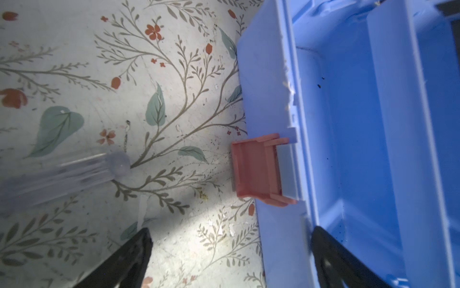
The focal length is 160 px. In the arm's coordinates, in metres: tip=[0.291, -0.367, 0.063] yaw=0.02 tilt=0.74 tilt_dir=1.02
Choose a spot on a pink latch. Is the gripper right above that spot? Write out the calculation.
Pink latch: at (259, 171)
Spot straight below the gripper: (203, 215)
Gap right in the image: about 0.029 m
Gap up in the image: about 0.035 m
Image right, in the arm's axes = (cos(yaw), sin(yaw)) = (cos(0.02), sin(0.02)) = (1.000, 0.020)
Image up, in the arm's axes = (-sin(yaw), cos(yaw)) = (-0.020, 1.000)
Move = gap right * image right + gap up * image up = 0.029 * (1.000, 0.020) + 0.035 * (-0.020, 1.000) = (0.028, 0.036) m
Goal = tip + move = (0.291, -0.367) + (0.028, 0.036) = (0.319, -0.331) m
Length of the move = sqrt(0.028^2 + 0.036^2) = 0.046 m
Lined up (within 0.02 m)? 0.046 >= 0.02, so no
